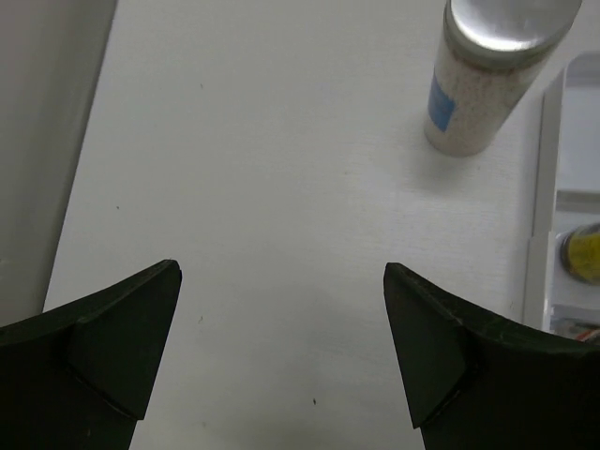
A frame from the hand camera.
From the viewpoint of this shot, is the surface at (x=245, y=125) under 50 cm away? Yes.
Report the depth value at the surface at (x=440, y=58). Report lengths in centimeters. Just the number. 21.5
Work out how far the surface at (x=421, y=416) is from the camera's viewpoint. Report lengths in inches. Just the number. 4.2
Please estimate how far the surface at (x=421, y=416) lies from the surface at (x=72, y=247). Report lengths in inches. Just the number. 15.9
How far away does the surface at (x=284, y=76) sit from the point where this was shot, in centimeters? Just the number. 36.0
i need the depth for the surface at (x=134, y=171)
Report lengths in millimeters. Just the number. 391
